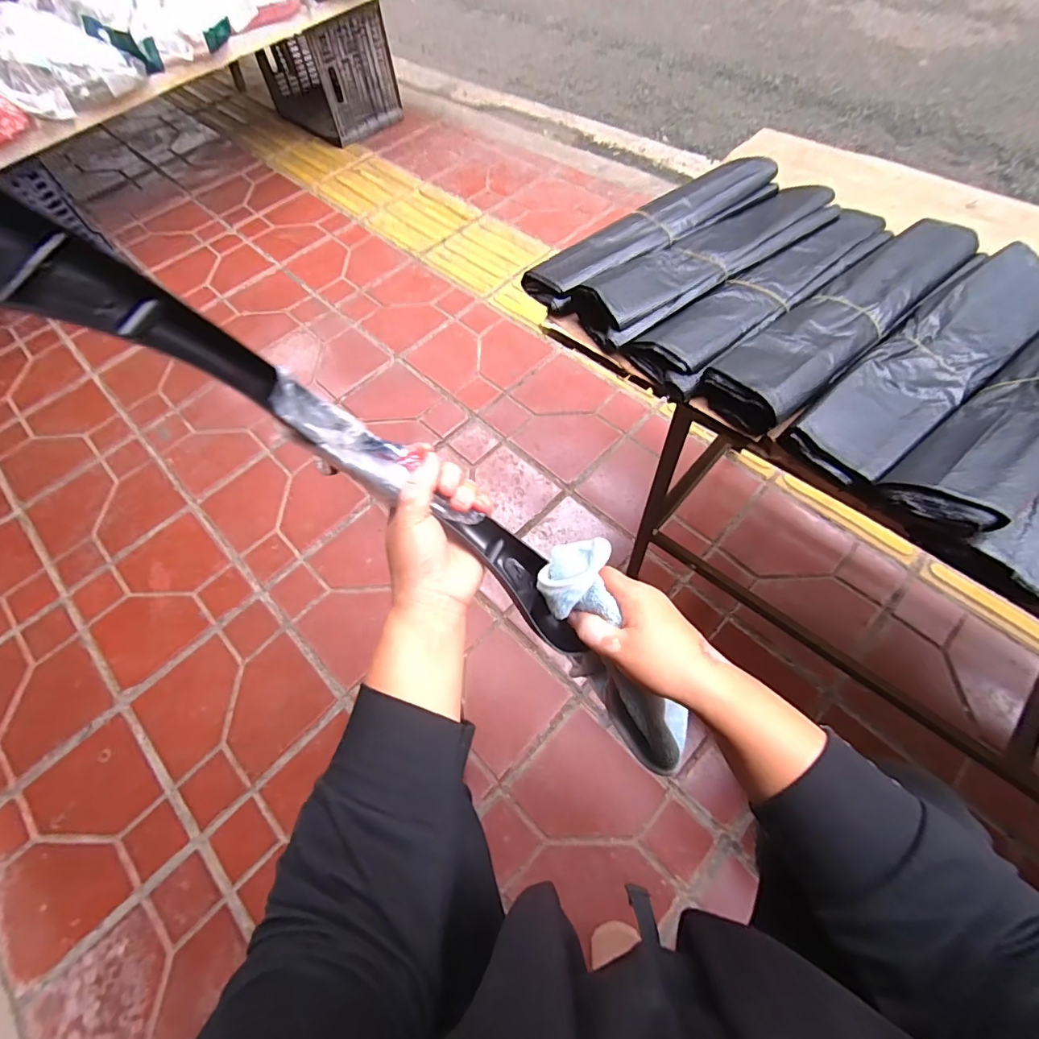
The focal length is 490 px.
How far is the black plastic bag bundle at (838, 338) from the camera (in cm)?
50.4
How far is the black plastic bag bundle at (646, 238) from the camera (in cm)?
60.8
